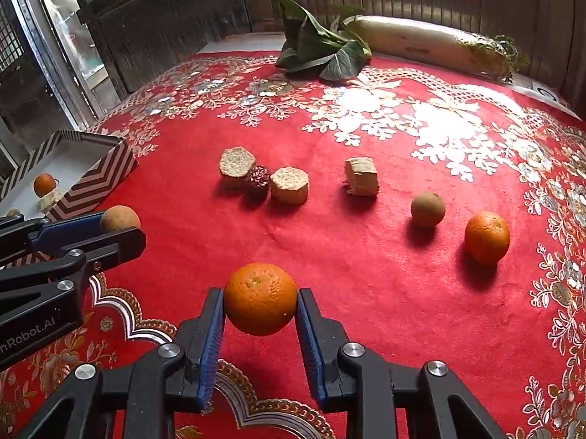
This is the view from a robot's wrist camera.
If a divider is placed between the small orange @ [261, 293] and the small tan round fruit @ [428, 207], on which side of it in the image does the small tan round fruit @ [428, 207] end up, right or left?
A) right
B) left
A
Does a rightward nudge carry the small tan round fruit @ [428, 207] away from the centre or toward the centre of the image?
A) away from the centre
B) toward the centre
A
